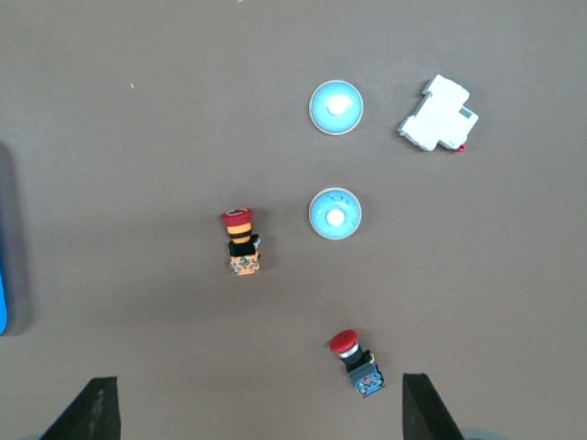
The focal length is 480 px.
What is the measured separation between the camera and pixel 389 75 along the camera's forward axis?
0.569m

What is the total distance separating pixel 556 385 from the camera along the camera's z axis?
0.620 meters

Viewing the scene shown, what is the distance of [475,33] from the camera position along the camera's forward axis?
554 mm

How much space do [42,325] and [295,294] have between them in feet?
1.133

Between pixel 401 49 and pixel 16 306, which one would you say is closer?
pixel 401 49

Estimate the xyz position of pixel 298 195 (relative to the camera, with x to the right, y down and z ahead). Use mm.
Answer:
(6, -31, 599)

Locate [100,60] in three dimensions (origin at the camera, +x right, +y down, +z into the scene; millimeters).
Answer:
(-237, -196, 585)

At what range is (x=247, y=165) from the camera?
59.6 centimetres

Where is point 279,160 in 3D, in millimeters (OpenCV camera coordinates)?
(-17, -74, 593)

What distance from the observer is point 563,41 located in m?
0.550

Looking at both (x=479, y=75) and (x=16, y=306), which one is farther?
(x=16, y=306)

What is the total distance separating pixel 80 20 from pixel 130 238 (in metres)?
0.275

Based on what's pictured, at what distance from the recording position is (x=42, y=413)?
67.1 centimetres

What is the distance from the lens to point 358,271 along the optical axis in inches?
24.03

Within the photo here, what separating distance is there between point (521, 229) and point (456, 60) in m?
0.220

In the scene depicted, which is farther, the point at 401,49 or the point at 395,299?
the point at 395,299

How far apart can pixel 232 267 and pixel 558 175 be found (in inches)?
16.35

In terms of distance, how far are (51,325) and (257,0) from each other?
49.9 centimetres

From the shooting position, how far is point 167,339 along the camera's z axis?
641 millimetres

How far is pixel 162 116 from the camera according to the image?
0.592 meters

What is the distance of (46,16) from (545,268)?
688mm
